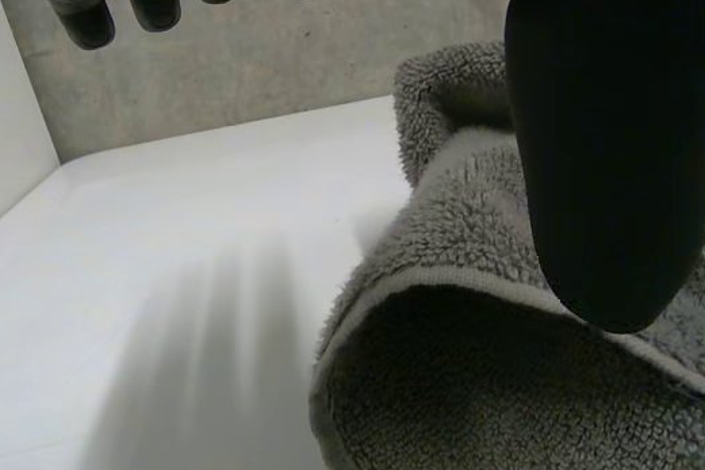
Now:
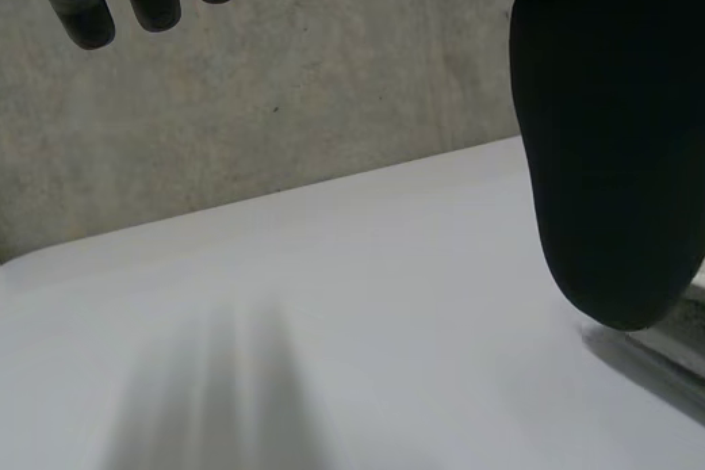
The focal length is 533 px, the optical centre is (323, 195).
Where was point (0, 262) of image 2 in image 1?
[60, 161]
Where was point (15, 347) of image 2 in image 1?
[83, 224]
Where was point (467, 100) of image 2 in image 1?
[488, 33]
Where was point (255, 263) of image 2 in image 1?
[282, 168]
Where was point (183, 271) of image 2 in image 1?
[220, 173]
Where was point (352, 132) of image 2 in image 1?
[377, 58]
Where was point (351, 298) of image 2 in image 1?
[361, 195]
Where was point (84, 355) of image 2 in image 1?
[141, 231]
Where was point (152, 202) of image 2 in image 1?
[192, 116]
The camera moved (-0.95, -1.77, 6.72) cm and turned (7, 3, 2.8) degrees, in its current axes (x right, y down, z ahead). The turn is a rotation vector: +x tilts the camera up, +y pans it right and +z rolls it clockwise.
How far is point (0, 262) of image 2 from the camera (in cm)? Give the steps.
In image 1: (60, 161)
Lens distortion: small
Without the rotation = (60, 161) rotated by (-7, -3, -2.8) degrees = (24, 240)
Disparity in x = 24 - 0 = 24 px
Pixels from centre = 24 - 323 = -299 px
Depth = (focal length * move right - pixels from centre * move ahead) / disparity = (533 * (-0.95) - (-299) * 6.72) / 24 = (-506.35 - (-2009.28)) / 24 = 1502.93 / 24 = 62.6 cm
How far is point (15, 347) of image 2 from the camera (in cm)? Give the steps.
In image 1: (83, 224)
Lens distortion: small
Without the rotation = (83, 224) rotated by (-7, -3, -2.8) degrees = (48, 305)
Disparity in y = 305 - 347 = -42 px
Pixels from centre = 305 - 195 = 110 px
Depth = (focal length * move down - pixels from centre * move ahead) / disparity = (533 * (-1.77) - 110 * 6.72) / (-42) = (-943.41 - 739.2) / (-42) = -1682.61 / (-42) = 40.1 cm
